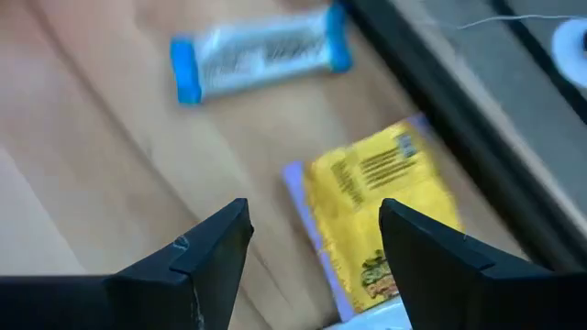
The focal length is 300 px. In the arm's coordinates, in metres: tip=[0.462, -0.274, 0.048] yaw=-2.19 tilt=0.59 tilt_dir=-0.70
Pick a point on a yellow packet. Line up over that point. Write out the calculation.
Yellow packet: at (356, 220)
Spot straight below the gripper: (310, 217)
Error right in the image ≈ 0.022 m
Error up in the image ≈ -0.002 m
Image right, in the arm's axes = (cos(yaw), sin(yaw)) = (cos(-2.19), sin(-2.19)) = (-0.580, -0.814)
Image up, in the arm's axes = (-sin(yaw), cos(yaw)) = (0.814, -0.580)
Move = error right · image right + error up · image up = 0.022 · (-0.580, -0.814) + (-0.002) · (0.814, -0.580) = (-0.014, -0.017) m
Target = tip + move = (0.462, -0.274) + (-0.014, -0.017) = (0.448, -0.291) m
Distance to move = √((-0.014)² + (-0.017)²) = 0.022 m
Already lined up (within 0.02 m)? 0.022 ≥ 0.02, so no
